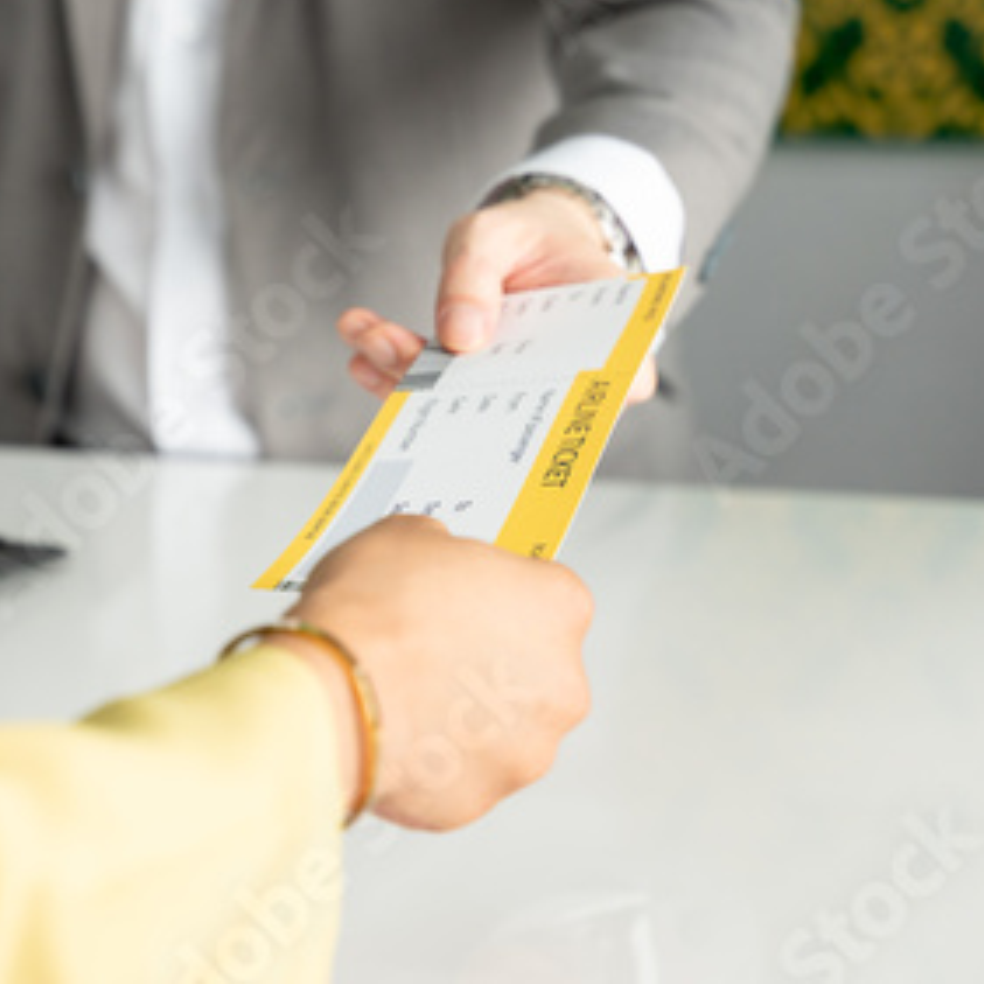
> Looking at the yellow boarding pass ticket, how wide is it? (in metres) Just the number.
0.083
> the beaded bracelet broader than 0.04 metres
Yes.
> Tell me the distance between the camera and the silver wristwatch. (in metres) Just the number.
1.251
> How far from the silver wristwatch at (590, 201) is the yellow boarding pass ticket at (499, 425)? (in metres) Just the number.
0.303
